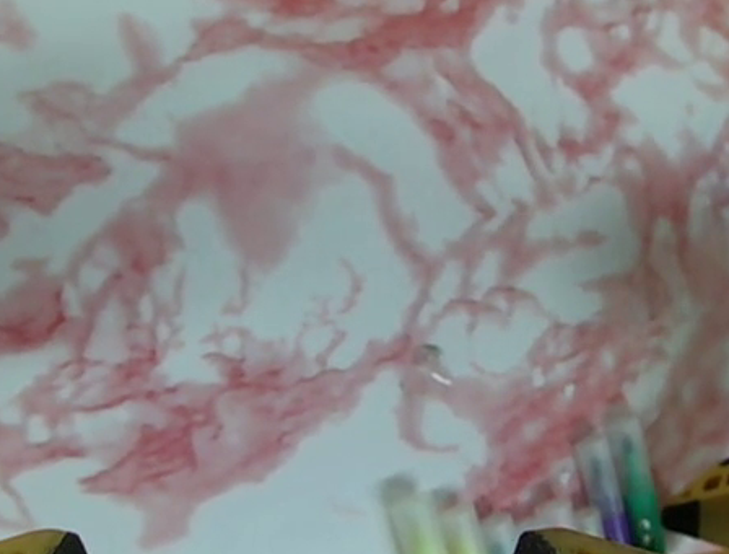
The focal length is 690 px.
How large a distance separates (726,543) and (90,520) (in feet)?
0.91

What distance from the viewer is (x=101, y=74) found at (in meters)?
0.21

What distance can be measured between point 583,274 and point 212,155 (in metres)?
0.17

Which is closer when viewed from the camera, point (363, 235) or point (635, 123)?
point (363, 235)

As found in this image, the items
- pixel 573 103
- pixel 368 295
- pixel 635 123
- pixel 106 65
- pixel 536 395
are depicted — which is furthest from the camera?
pixel 635 123

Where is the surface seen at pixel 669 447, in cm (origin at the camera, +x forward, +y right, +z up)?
(31.3, 15.4, -8.6)

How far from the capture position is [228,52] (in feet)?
0.77

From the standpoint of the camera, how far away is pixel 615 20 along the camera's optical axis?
1.164 ft

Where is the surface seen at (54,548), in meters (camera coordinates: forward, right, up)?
(0.081, -0.041, -0.037)

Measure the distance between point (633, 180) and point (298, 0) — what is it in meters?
0.19

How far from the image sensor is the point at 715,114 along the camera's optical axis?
0.39 metres

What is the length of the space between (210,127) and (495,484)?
16.9 centimetres

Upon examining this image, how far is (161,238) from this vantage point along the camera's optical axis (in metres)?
0.21

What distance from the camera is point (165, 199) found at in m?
0.21

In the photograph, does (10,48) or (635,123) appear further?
(635,123)

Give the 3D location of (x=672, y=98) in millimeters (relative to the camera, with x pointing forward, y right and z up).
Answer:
(368, 185, 101)

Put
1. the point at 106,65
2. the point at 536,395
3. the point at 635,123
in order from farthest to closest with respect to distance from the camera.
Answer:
1. the point at 635,123
2. the point at 536,395
3. the point at 106,65

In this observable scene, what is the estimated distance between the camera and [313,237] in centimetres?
23.7

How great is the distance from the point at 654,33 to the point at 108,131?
325 millimetres

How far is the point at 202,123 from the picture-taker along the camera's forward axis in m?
0.23

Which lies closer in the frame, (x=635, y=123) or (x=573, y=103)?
(x=573, y=103)

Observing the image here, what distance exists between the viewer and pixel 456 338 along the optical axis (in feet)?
0.85

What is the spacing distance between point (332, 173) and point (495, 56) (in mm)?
108
